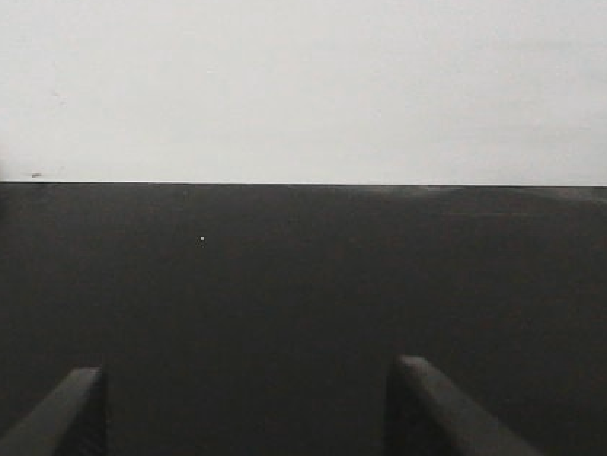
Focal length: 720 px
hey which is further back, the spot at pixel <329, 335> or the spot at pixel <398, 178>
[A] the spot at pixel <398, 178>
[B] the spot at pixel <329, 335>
[A]
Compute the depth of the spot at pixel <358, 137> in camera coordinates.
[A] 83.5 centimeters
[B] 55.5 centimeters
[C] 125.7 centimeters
[A]
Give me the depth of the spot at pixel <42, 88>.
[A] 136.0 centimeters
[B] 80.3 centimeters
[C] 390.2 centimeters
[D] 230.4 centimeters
[B]
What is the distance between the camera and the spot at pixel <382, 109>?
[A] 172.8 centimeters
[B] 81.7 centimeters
[B]
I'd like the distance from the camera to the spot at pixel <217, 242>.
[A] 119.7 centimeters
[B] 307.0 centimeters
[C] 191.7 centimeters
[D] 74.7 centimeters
[D]
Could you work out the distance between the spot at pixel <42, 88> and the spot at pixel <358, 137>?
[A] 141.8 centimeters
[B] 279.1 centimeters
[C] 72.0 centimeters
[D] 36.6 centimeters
[D]
